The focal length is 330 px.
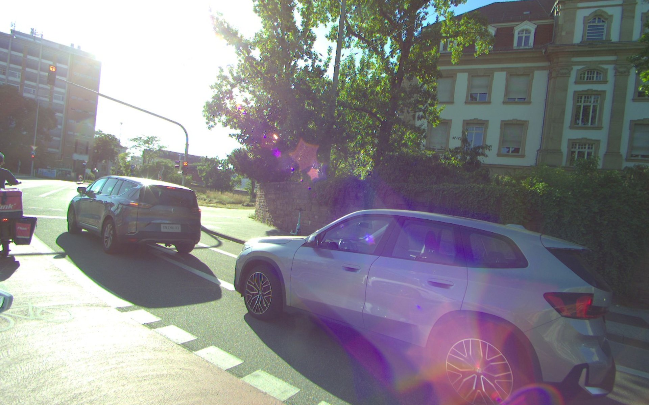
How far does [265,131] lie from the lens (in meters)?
19.3

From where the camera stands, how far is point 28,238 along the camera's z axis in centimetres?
575

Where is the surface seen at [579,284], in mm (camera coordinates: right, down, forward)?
(2012, 560, 2652)

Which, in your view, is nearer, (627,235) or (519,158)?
(627,235)

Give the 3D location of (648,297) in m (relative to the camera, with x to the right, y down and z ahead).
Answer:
(7.31, 1.88, 7.54)

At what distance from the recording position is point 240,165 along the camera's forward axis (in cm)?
1998

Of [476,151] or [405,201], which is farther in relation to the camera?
[476,151]

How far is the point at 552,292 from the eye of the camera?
2649mm

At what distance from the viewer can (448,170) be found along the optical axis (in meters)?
11.1

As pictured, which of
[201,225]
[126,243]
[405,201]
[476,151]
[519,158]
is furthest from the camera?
[519,158]

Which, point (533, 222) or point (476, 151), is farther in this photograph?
point (476, 151)

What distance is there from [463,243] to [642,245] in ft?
23.7

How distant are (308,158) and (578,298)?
1289 centimetres

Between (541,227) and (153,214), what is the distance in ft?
30.6

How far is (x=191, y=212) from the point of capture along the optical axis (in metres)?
7.60

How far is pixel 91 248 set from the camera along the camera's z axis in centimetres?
754

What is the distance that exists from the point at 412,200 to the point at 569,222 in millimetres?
4208

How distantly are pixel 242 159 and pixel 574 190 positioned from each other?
1606 cm

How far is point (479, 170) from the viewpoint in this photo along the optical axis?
13.3m

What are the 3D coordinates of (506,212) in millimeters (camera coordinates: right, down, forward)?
(4893, 28, 9054)

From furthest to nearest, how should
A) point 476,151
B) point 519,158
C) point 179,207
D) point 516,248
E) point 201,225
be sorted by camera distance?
point 519,158
point 476,151
point 201,225
point 179,207
point 516,248

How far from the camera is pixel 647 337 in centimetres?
575

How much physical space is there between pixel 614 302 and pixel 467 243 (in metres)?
1.22
